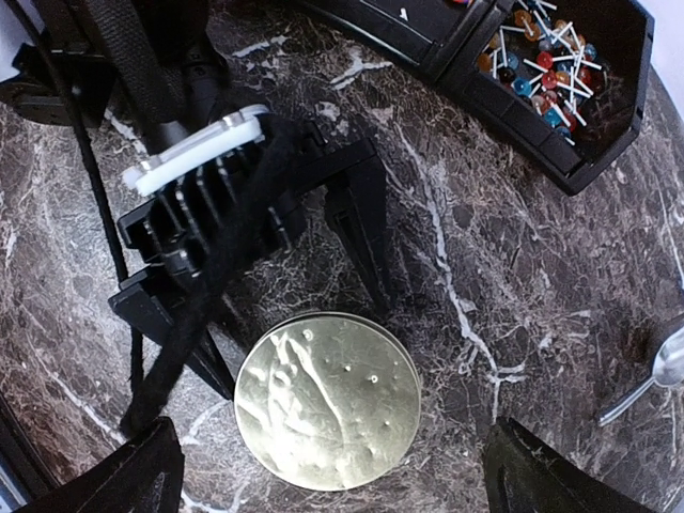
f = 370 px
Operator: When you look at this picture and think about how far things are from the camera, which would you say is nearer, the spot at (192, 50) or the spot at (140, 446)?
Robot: spot at (140, 446)
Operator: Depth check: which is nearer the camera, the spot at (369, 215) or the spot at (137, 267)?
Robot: spot at (369, 215)
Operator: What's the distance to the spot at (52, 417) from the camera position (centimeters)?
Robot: 19.9
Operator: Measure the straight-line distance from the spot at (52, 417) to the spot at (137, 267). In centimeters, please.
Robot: 14.0
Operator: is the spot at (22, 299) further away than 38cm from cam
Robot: No
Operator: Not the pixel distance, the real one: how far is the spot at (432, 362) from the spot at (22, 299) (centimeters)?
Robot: 29.4
